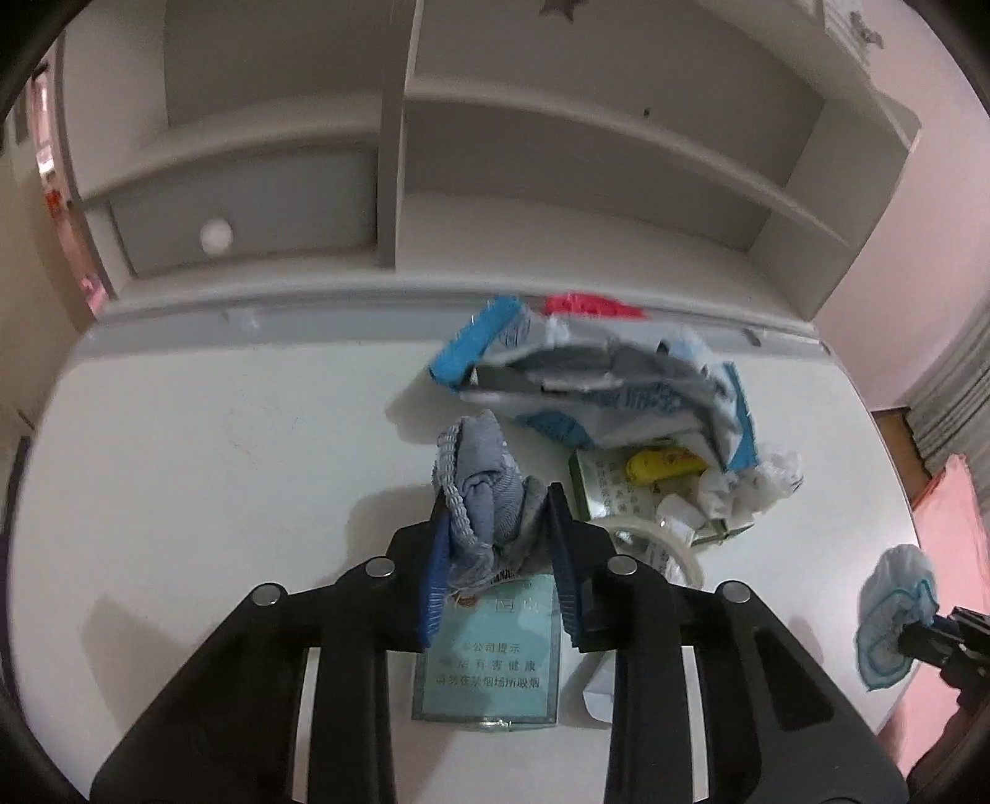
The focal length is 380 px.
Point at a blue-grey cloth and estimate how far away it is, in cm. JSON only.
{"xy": [493, 506], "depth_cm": 11.4}
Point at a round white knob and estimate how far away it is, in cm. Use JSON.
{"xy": [215, 235], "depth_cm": 20.1}
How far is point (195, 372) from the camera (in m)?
0.180
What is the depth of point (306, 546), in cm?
13.6
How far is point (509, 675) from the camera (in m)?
0.116
